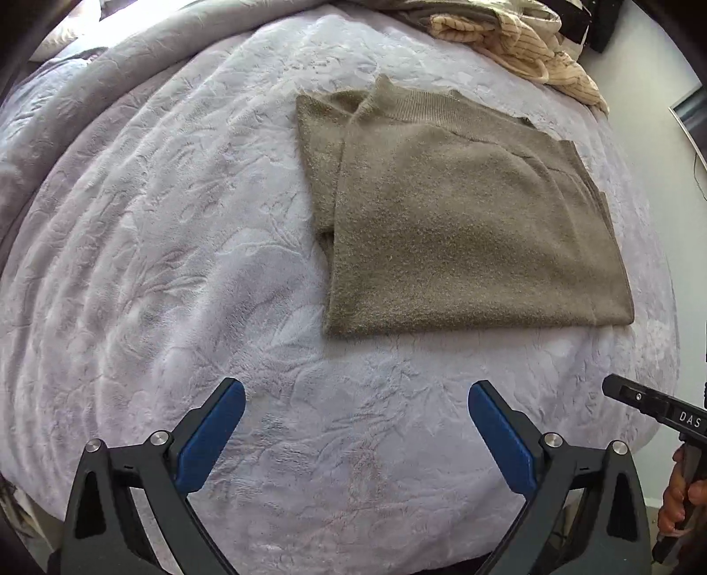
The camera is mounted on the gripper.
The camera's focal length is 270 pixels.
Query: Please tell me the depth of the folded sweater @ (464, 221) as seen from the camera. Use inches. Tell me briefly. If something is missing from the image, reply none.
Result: Maybe 8.7 inches.
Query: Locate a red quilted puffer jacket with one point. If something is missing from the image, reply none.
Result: none
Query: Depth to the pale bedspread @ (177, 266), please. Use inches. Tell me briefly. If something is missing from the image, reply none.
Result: Maybe 7.0 inches.
